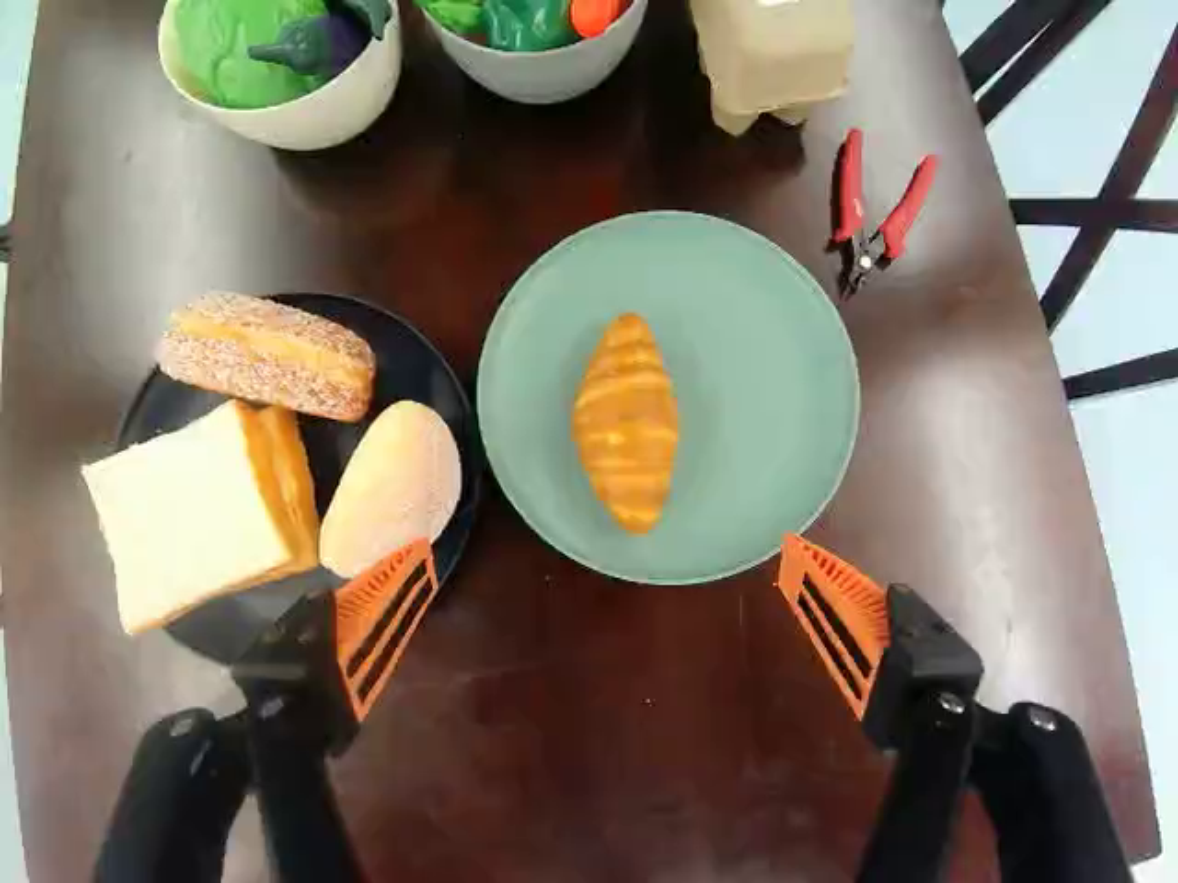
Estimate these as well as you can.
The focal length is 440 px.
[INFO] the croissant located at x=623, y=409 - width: 6.5cm
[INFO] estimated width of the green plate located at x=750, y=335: 25.9cm
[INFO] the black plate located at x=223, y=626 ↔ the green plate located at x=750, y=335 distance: 41.1cm
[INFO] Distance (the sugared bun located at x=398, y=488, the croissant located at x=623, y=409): 14.0cm
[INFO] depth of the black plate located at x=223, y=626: 28.8cm
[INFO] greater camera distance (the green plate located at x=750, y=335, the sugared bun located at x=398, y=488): the green plate
